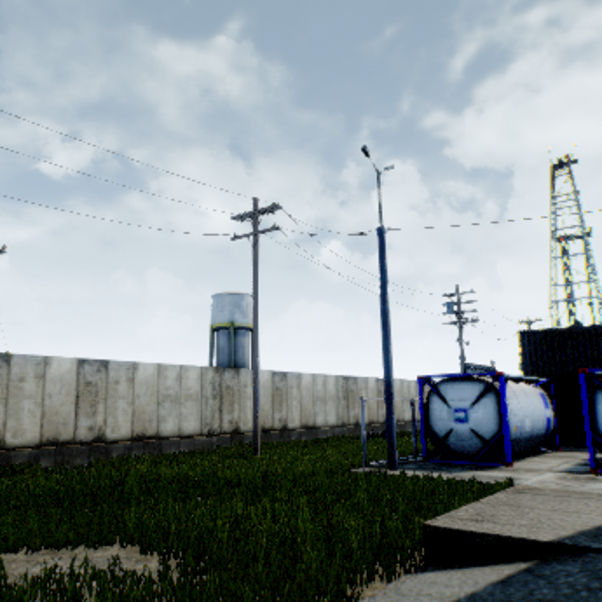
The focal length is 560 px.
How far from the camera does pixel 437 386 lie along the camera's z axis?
20417 mm

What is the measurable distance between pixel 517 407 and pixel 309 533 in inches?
553

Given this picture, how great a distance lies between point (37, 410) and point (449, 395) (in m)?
13.9

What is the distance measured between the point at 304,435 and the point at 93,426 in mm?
12990

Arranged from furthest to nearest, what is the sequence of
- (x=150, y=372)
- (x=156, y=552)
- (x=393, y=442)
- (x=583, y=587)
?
(x=150, y=372), (x=393, y=442), (x=156, y=552), (x=583, y=587)

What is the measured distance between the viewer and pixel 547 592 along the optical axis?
5.09 m

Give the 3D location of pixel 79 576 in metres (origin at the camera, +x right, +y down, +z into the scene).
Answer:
(-2.81, 3.48, 6.84)

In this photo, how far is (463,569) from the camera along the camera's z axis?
6648 mm

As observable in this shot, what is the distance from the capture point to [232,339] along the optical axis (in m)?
52.5

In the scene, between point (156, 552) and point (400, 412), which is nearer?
point (156, 552)

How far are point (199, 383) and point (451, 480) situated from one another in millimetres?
12410

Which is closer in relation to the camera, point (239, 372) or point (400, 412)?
point (239, 372)

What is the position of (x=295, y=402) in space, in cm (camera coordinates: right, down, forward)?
(-39, 530, 2924)

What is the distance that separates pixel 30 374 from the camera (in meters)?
17.4

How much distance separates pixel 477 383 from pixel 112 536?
1405cm

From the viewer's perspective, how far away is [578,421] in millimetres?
26855

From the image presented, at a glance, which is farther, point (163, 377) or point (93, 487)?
point (163, 377)

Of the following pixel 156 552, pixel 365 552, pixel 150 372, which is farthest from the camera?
pixel 150 372

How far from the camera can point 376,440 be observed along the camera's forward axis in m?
28.0

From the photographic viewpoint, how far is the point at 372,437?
31394 mm

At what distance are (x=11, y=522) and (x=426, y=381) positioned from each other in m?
14.9

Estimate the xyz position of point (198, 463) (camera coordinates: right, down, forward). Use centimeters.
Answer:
(-329, 510, 1733)

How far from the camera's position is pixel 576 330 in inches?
1232
